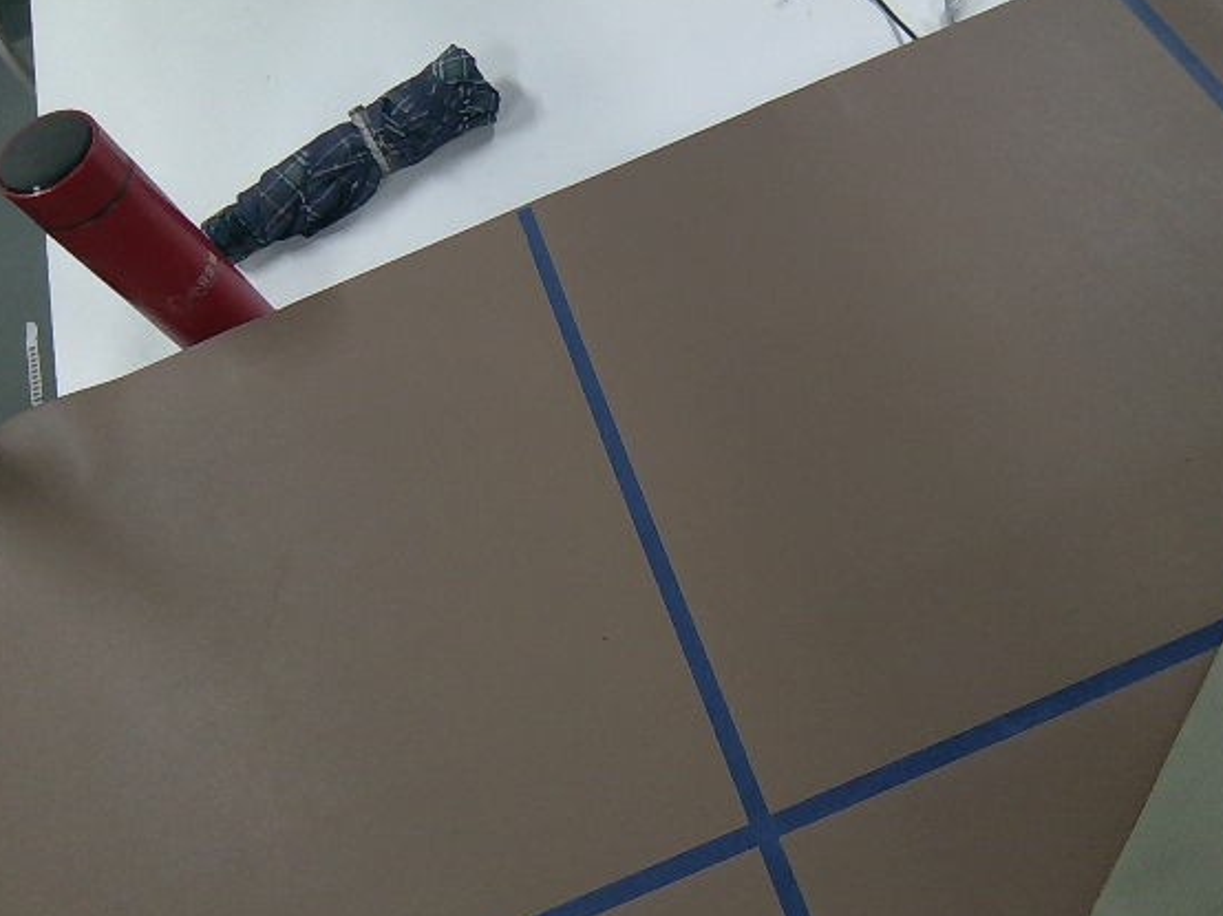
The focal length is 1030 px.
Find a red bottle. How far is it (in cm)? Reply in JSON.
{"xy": [60, 171], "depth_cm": 55.9}
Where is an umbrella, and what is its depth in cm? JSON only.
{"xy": [389, 135], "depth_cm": 79.1}
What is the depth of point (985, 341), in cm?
55.3
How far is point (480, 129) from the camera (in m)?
0.825
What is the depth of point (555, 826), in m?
0.482
